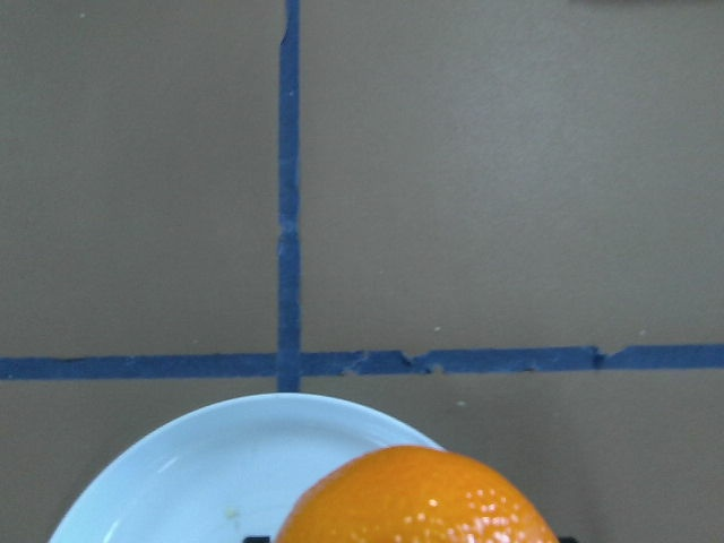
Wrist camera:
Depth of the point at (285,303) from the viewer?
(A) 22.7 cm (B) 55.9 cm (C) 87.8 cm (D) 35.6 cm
A
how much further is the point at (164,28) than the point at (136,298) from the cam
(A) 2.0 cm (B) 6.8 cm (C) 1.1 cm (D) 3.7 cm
D
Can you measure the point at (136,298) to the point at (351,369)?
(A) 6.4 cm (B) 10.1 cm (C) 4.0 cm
B
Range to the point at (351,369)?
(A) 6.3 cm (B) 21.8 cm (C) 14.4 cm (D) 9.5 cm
B
